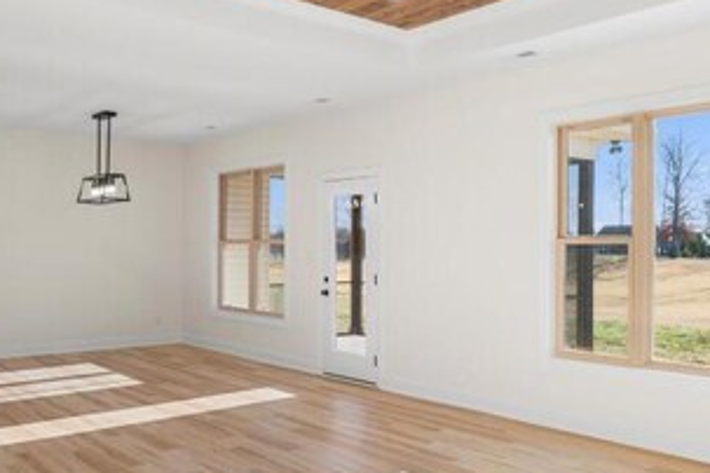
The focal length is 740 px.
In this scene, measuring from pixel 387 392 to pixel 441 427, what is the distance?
1.41 m

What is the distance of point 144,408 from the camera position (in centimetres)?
647

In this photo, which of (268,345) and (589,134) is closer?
(589,134)

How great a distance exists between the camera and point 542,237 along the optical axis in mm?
5566

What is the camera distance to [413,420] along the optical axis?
581 centimetres

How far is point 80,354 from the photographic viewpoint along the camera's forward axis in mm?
9705

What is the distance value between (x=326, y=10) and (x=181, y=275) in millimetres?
6269

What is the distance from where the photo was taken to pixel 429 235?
6.58m

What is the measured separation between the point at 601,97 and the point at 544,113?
19.8 inches

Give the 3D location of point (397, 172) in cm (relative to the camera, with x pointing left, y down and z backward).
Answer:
(-42, -60, -696)

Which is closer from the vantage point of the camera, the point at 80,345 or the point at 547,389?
the point at 547,389

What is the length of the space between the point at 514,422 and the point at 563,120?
2.37 metres

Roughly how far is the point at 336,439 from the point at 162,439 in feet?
4.00

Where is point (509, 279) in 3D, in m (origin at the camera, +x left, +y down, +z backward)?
(-1.25, 0.35, -5.82)

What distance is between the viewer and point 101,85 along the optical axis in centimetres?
693

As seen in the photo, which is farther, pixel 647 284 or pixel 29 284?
pixel 29 284

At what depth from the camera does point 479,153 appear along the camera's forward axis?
6.11m

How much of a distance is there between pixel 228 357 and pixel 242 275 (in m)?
1.08

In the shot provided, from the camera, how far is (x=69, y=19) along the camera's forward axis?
192 inches

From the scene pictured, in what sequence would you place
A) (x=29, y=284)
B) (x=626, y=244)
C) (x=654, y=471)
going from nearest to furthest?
(x=654, y=471) < (x=626, y=244) < (x=29, y=284)

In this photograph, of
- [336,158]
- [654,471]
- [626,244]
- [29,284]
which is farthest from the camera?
[29,284]

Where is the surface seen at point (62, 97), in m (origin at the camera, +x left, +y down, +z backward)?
(2.73, -1.32, -7.53)

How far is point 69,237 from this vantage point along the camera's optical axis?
1002 centimetres
